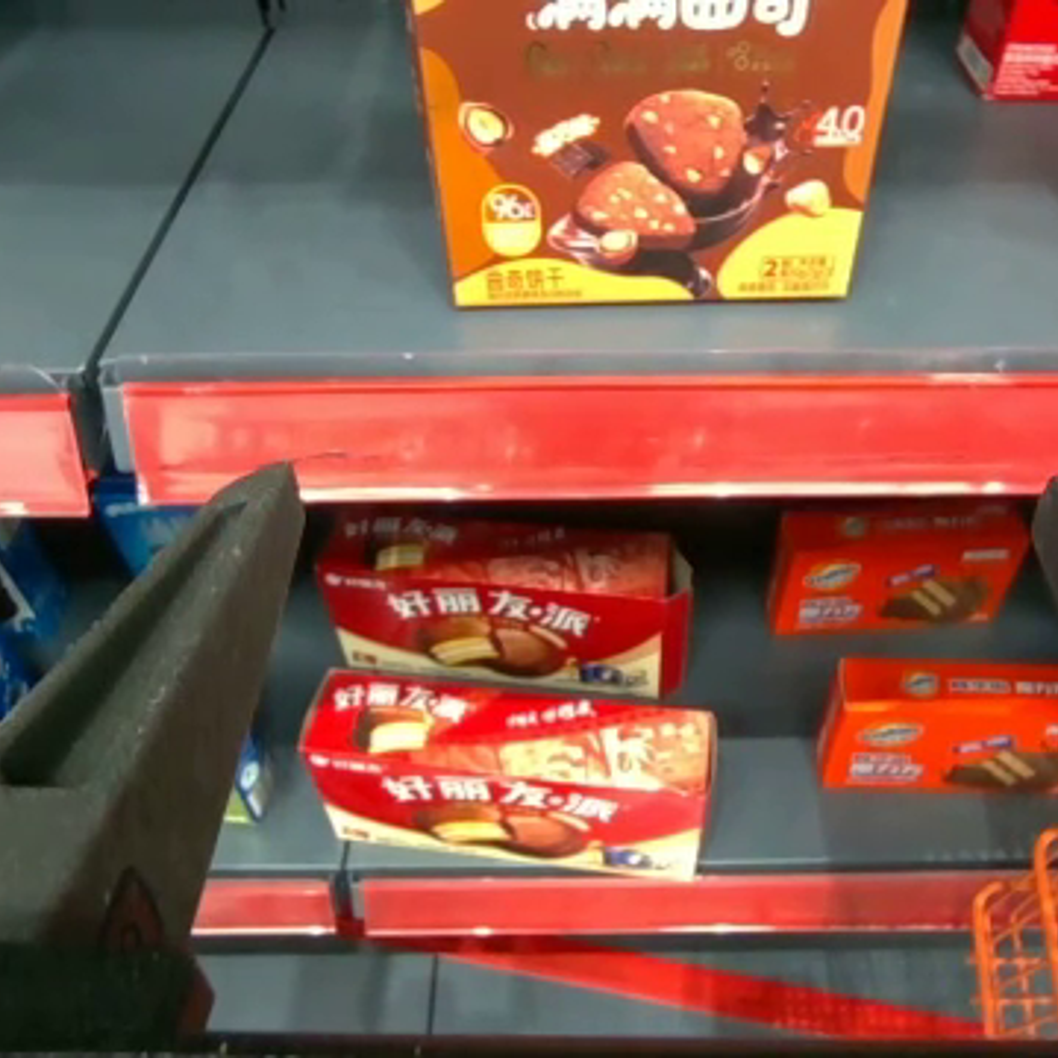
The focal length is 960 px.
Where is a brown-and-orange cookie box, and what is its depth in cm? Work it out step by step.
Location: (498, 774)
Endpoints: (302, 749), (708, 798)
Size in the image = √((708 − 302)² + (798 − 749)²) = 409 px
Actual size ≈ 21.9 cm
Distance from the camera = focal length × actual size ÷ size in the image = 960 × 21.9 ÷ 409 = 51.4 cm
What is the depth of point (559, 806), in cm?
51.9
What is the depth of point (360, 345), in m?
0.30
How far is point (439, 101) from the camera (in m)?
0.26
